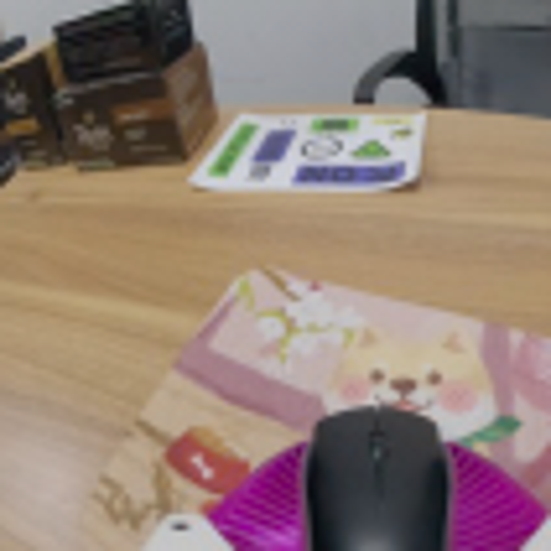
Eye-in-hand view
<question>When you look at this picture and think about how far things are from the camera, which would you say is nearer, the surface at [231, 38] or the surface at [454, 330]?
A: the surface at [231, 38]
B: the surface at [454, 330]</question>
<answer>B</answer>
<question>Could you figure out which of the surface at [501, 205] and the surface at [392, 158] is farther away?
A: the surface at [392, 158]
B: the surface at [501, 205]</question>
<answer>A</answer>
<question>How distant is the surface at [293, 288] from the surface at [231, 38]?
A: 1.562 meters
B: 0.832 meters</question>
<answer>A</answer>
